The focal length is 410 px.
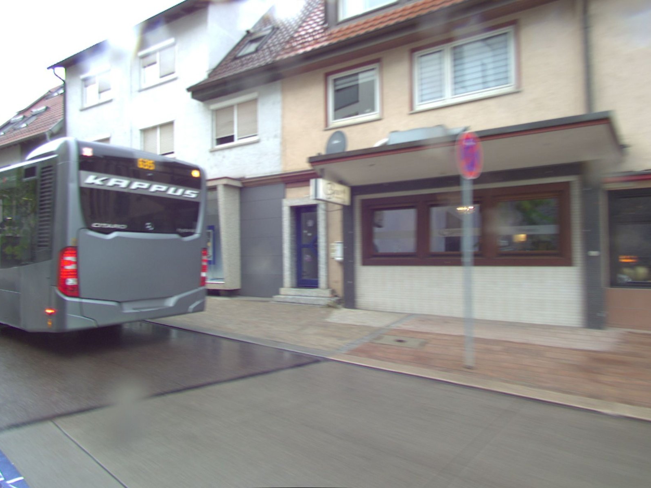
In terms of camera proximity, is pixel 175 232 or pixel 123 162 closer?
pixel 123 162

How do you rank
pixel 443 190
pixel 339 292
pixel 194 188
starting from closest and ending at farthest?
1. pixel 194 188
2. pixel 443 190
3. pixel 339 292

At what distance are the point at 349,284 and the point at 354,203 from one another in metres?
1.75

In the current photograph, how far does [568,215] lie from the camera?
286 inches

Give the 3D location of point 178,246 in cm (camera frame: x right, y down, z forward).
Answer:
(-248, 4, 668)

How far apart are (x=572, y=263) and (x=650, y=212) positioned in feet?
4.61

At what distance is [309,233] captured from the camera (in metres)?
11.5

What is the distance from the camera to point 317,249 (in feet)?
34.4

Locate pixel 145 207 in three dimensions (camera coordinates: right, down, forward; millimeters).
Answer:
(-2818, -560, 6177)

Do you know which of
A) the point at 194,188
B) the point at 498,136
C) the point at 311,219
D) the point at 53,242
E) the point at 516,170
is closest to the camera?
the point at 53,242

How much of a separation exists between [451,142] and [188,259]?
4804 millimetres

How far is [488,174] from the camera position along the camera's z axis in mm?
7850

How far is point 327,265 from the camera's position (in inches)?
396

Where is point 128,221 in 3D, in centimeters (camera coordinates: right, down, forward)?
(-295, -33, 592)

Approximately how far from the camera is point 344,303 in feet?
31.4

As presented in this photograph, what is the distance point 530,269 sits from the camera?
7.58 m

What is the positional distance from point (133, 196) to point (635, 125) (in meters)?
8.20

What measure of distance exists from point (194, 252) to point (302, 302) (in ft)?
11.8

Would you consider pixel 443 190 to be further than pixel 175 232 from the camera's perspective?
Yes

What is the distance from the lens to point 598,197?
6980 millimetres

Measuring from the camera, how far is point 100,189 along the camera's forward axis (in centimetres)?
554

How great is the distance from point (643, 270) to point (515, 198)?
2.30m

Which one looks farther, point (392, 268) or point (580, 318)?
point (392, 268)
